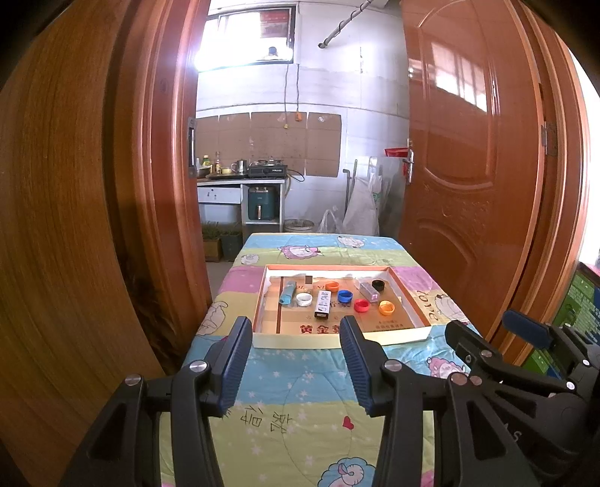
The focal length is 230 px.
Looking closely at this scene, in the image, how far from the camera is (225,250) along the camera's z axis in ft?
6.626

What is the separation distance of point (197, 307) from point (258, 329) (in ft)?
0.385

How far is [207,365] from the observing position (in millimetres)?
76

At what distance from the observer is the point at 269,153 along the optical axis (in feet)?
6.794

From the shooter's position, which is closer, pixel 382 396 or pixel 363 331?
pixel 382 396

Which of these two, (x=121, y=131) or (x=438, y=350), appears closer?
(x=121, y=131)

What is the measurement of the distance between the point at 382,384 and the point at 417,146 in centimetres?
123.0

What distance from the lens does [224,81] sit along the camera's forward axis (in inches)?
68.19

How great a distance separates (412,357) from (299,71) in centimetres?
248.3

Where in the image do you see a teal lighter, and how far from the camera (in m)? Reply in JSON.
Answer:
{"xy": [286, 294], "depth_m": 0.446}

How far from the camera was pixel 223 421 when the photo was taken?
0.216 meters

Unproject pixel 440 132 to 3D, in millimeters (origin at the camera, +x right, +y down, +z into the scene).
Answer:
(619, -564, 743)

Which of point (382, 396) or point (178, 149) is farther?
point (178, 149)

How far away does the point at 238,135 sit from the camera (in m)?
1.992

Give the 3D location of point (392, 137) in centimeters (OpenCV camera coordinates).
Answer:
(97.9, -128.6, 198.9)

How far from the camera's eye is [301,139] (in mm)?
2015

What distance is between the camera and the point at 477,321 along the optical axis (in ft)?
1.960

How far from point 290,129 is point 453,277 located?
76.56 inches

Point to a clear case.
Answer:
(368, 292)

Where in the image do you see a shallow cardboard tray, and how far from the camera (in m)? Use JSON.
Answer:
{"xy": [330, 341], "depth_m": 0.333}
